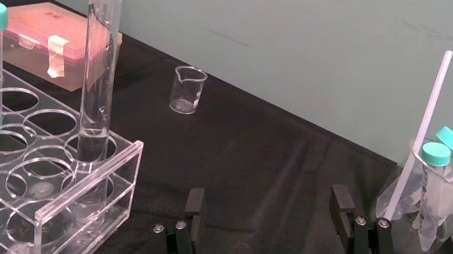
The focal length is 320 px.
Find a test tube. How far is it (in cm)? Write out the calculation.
Location: (436, 153)
Edges: (432, 244), (436, 142)
Apparent span = √((436 - 432)² + (244 - 142)²) = 102 px
Actual span ≈ 9.8 cm
Depth = focal length · actual span / apparent span = 320 · 9.8 / 102 = 30.7 cm
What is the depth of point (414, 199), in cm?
30.1
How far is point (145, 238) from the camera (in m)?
0.239
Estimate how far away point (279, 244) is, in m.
0.272
